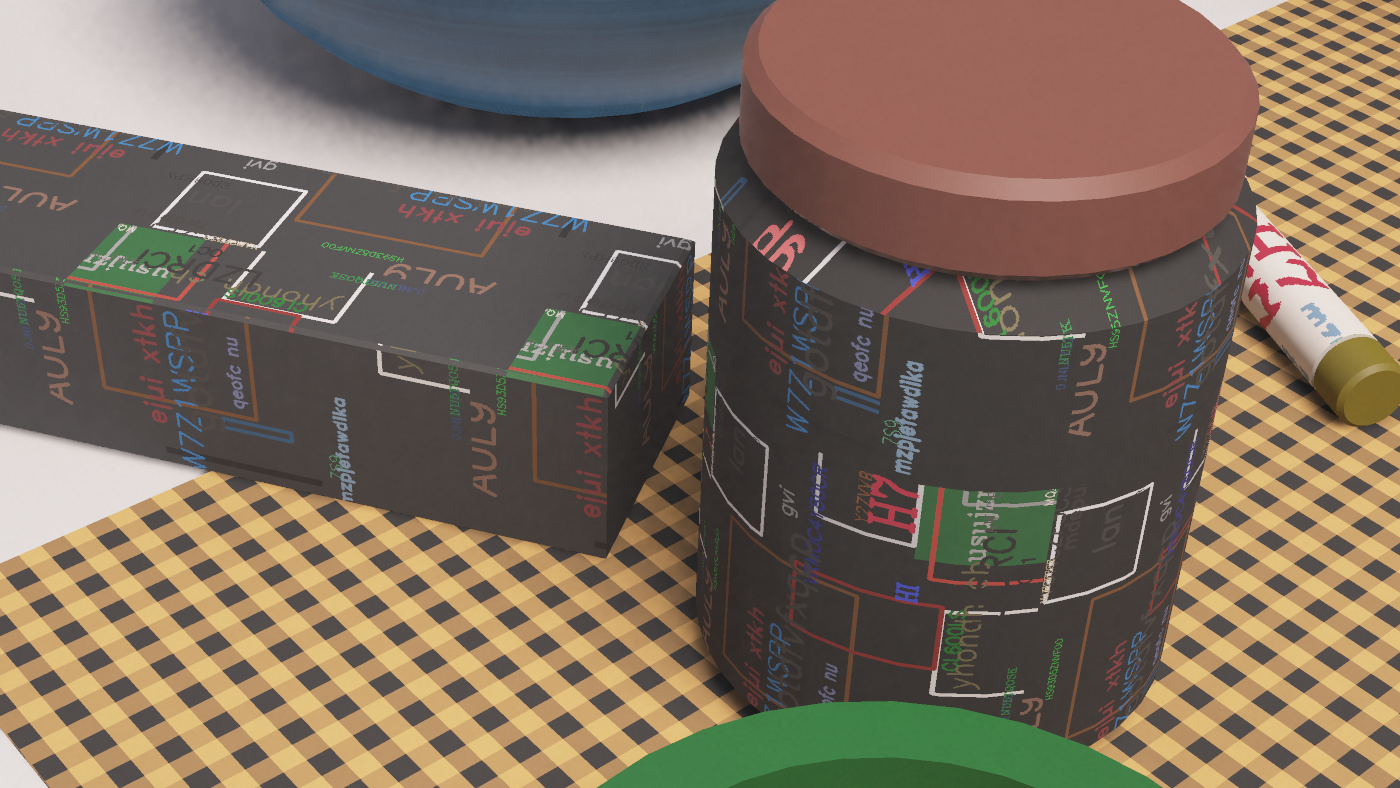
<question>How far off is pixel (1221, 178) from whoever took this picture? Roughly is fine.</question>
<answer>Roughly 28 centimetres.</answer>
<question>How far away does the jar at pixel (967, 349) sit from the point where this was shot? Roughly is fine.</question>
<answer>Roughly 28 centimetres from the viewpoint.</answer>
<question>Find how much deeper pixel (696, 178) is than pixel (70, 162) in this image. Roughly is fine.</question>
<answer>Around 7 centimetres, I think.</answer>
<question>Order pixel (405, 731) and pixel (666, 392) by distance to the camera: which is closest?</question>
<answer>Pixel (405, 731), it seems.</answer>
